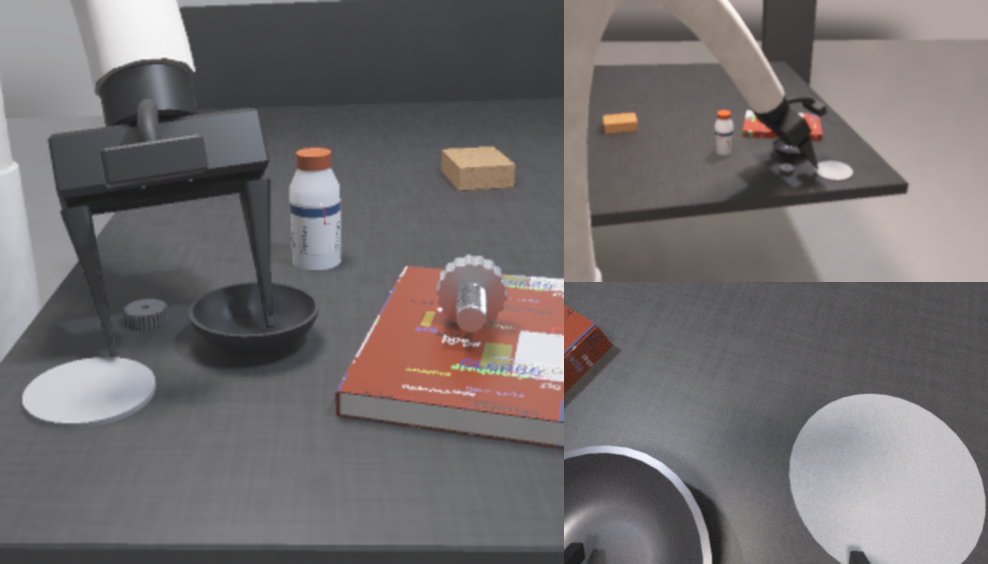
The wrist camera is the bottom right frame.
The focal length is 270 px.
- Should the arm shift up or down, in the image from its camera, to be aimed at the coaster at <886, 483>?
- up
- How far does the coaster at <886, 483> lie from the point of view of this shot, in centimetres?
- around 12.4 cm
- What's the left-right separation from the fingertips to the coaster at <886, 483>, in centimetres?
- right by 7.7 cm
